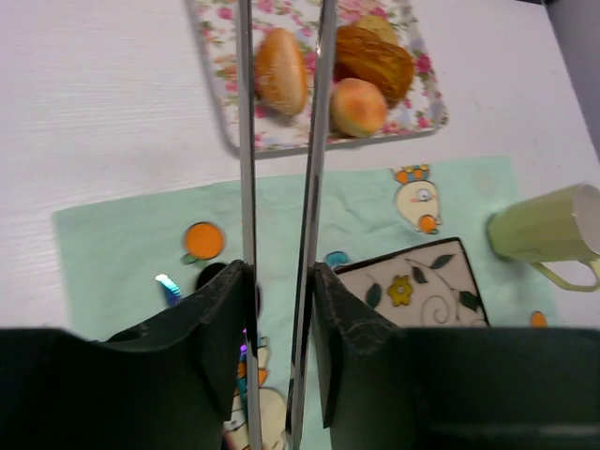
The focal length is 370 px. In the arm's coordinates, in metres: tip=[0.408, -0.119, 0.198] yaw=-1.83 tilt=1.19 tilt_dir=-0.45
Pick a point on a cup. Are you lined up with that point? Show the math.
Cup: pixel (548, 230)
Going straight down, the gripper lands at: (193, 299)
Gap right in the image ≈ 0.362 m
Gap up in the image ≈ 0.082 m
Image right, in the arm's axes = (cos(yaw), sin(yaw)) = (cos(-1.83), sin(-1.83)) = (-0.256, -0.967)
Image up, in the arm's axes = (-sin(yaw), cos(yaw)) = (0.967, -0.256)
Move = gap right · image right + gap up · image up = 0.362 · (-0.256, -0.967) + 0.082 · (0.967, -0.256) = (-0.013, -0.371) m
New position = tip + move = (0.408, -0.119) + (-0.013, -0.371) = (0.395, -0.490) m
Length of the move = √((-0.013)² + (-0.371)²) = 0.371 m
Lined up (within 0.02 m)? 0.371 ≥ 0.02, so no
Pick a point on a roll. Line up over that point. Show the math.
Roll: pixel (281, 70)
Going straight down, the gripper lands at: (193, 299)
Gap right in the image ≈ 0.052 m
Gap up in the image ≈ 0.202 m
Image right, in the arm's axes = (cos(yaw), sin(yaw)) = (cos(-1.83), sin(-1.83)) = (-0.256, -0.967)
Image up, in the arm's axes = (-sin(yaw), cos(yaw)) = (0.967, -0.256)
Move = gap right · image right + gap up · image up = 0.052 · (-0.256, -0.967) + 0.202 · (0.967, -0.256) = (0.182, -0.102) m
New position = tip + move = (0.408, -0.119) + (0.182, -0.102) = (0.590, -0.221) m
Length of the move = √(0.182² + (-0.102)²) = 0.209 m
Lined up before the move (within 0.02 m)? 0.209 ≥ 0.02, so no
